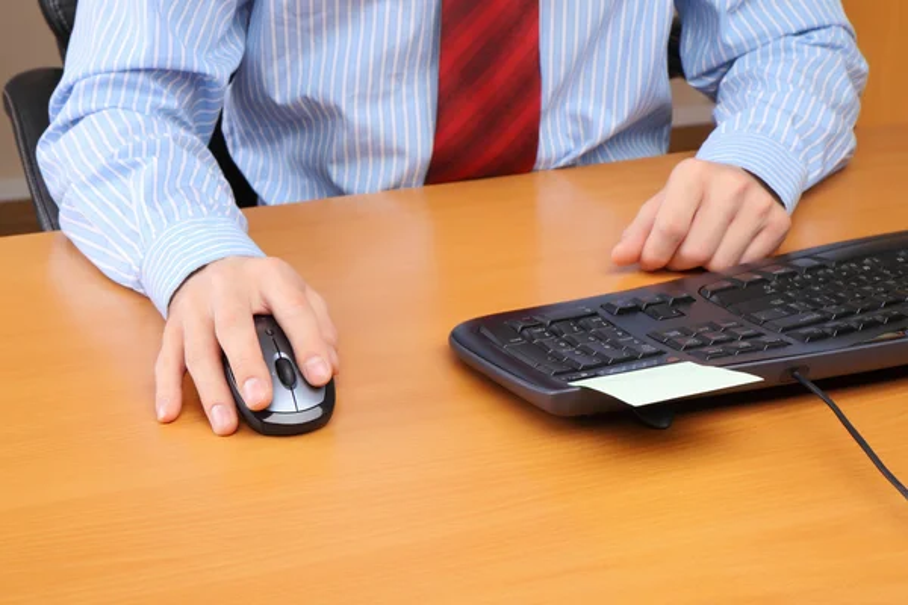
Query: Guess how far the shirt cuff at (191, 254) is from the lens. [cm] Roughly is fine.
Result: The image puts the shirt cuff at (191, 254) at a depth of 121 centimeters.
Query: In this picture, how far from the camera is the computer mouse at (285, 387) (cm)? Roughly is fine.
Result: The computer mouse at (285, 387) appears at a camera distance of 106 centimeters.
Query: Looking at this photo, what's the depth of the white paper note at (666, 383) (cm)? Roughly is fine.
Result: The z-distance from the camera to the white paper note at (666, 383) is 101 centimeters.
Query: what depth is point (68, 248) at
[cm] Roughly is fine.
Result: Along the camera's viewing axis, point (68, 248) is 138 centimeters out.
Query: What is the depth value of point (659, 313) (cm)? Roughly is fine.
Result: Seen from the camera, point (659, 313) lies at a depth of 113 centimeters.
Query: How far is it from the white paper note at (666, 383) over to point (224, 324) (cm)? Roughly is fine.
Result: distance from the white paper note at (666, 383) to point (224, 324) is roughly 29 centimeters
